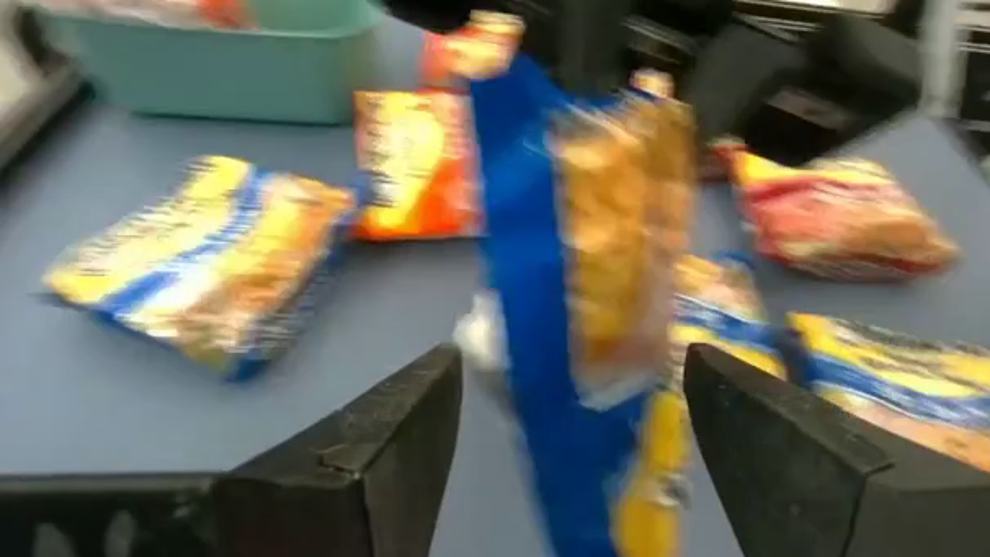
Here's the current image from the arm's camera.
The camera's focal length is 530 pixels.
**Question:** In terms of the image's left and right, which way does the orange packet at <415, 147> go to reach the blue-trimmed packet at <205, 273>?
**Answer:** left

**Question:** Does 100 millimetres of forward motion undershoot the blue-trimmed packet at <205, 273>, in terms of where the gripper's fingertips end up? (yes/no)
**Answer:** yes

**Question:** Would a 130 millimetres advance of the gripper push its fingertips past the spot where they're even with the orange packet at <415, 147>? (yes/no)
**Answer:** no

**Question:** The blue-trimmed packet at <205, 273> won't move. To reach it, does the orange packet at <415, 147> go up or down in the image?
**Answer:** down

